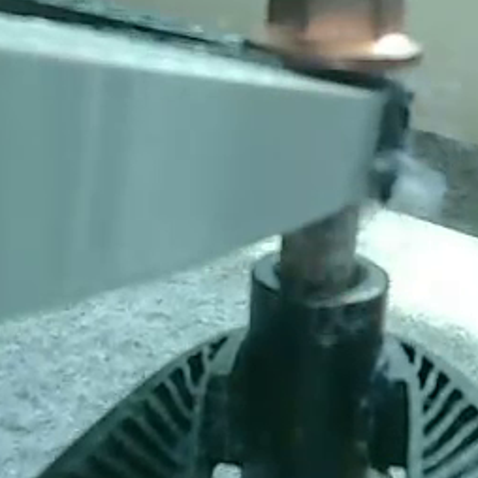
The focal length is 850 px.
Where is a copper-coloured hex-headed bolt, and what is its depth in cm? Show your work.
Location: (334, 19)
Edges: (267, 11), (404, 27)
Size in the image = sqrt((404 - 267)^2 + (27 - 11)^2) = 138 px
Actual size ≈ 1.6 cm
Depth = focal length * actual size / size in the image = 850 * 1.6 / 138 = 9.9 cm
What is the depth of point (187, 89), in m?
0.062
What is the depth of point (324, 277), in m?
0.103
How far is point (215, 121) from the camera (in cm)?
6.6
